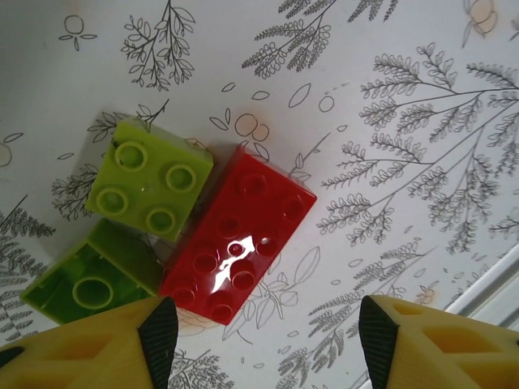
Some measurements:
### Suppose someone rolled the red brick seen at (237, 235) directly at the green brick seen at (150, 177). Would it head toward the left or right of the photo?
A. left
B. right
A. left

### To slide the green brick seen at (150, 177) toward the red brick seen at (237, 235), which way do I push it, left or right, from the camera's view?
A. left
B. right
B. right

